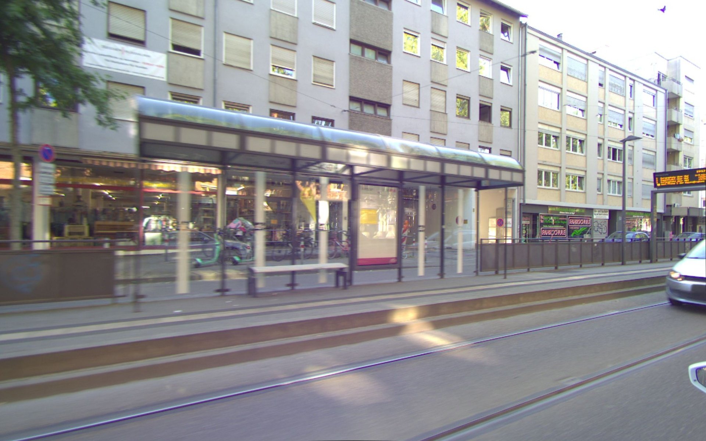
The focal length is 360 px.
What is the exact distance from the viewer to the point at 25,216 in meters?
12.2

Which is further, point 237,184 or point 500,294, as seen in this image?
point 237,184

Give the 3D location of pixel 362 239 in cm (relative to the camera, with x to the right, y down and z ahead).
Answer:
(15, 35, 798)

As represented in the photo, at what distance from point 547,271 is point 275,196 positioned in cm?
1292

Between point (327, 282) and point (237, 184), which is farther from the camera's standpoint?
point (237, 184)

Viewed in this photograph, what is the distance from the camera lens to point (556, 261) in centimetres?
1168

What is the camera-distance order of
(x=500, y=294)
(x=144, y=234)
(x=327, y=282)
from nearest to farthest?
(x=500, y=294) → (x=327, y=282) → (x=144, y=234)

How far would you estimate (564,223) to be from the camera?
91.0ft

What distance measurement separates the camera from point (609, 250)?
1339 centimetres

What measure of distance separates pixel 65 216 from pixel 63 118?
3.68 meters

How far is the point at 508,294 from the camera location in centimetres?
661

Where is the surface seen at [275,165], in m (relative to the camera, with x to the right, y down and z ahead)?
(-1.51, -1.06, 6.87)

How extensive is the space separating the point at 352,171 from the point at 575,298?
515cm

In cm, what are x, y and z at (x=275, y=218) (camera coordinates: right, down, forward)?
(-407, -23, 1834)

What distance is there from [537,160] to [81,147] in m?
26.3

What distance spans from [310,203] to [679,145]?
1686 inches

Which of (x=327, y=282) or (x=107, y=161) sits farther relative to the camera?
(x=107, y=161)

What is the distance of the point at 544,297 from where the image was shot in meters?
7.08

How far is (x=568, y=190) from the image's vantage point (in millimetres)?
27926

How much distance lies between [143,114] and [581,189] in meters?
31.8

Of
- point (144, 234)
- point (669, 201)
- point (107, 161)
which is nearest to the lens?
point (107, 161)

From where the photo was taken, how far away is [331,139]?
19.3 ft

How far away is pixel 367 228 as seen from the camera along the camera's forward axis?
318 inches
